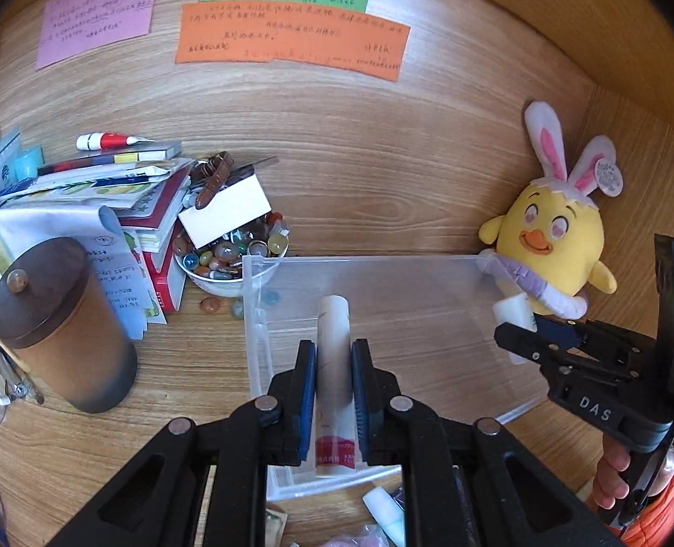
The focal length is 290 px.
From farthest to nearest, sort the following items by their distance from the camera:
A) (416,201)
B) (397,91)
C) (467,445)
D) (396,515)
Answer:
(416,201)
(397,91)
(396,515)
(467,445)

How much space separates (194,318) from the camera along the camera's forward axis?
9.56 inches

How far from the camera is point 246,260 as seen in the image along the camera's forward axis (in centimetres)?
20.0

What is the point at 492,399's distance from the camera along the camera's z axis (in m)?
0.231

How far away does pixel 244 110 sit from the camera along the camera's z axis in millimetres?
224

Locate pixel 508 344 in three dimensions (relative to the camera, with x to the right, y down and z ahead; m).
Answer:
(0.118, 0.048, 0.166)

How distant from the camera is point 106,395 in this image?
0.146 metres

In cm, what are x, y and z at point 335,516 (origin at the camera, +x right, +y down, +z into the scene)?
(-0.1, 16.6, 14.3)

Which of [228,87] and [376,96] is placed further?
[376,96]

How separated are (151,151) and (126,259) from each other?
8.9 cm

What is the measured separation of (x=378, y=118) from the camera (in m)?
0.256

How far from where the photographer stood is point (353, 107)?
24.4 cm

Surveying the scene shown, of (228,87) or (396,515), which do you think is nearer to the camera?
(396,515)

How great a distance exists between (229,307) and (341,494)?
0.633 ft

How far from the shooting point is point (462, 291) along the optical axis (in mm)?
305

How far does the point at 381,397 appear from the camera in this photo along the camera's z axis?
0.078 meters

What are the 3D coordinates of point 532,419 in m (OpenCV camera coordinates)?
(0.203, 0.150, 0.215)

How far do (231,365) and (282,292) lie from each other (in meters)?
0.076

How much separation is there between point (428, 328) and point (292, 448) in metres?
0.248

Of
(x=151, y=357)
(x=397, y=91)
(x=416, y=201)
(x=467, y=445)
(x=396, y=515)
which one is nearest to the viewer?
(x=467, y=445)

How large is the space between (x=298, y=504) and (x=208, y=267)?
0.199 meters

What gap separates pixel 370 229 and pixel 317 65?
0.202 m

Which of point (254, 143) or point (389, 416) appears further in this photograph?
point (254, 143)
